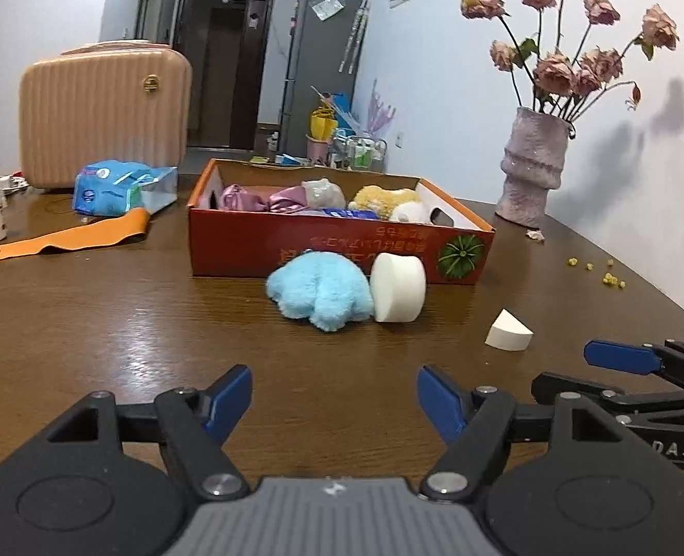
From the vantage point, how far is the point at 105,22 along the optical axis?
1912 millimetres

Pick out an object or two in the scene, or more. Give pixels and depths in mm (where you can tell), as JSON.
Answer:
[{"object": "blue packet", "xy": [348, 214]}, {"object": "blue plush toy", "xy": [319, 292], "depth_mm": 325}, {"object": "brown table", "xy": [80, 325], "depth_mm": 263}, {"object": "yellow plush", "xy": [381, 198], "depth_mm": 543}, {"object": "pink suitcase", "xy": [104, 115], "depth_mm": 483}, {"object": "white ball", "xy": [407, 214]}]

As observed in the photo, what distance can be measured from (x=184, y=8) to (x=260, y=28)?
97.1 centimetres

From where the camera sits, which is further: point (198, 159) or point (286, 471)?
point (198, 159)

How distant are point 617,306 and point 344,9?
3.061 meters

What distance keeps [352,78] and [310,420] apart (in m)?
3.144

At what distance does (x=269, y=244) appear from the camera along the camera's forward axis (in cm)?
36.2

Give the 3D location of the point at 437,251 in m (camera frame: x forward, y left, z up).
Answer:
(0.406, -0.102, 0.029)

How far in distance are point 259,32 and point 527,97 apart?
13.367 ft

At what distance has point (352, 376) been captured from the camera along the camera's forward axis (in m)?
0.277

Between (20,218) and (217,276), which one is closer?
(217,276)

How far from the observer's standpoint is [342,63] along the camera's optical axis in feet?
9.159

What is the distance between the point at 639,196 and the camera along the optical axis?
62.5 centimetres

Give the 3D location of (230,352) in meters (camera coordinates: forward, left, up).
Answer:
(0.277, 0.083, -0.056)

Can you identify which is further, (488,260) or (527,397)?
(488,260)

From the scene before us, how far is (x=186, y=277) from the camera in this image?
0.359m

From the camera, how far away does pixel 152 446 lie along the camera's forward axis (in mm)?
186

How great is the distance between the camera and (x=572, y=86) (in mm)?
485
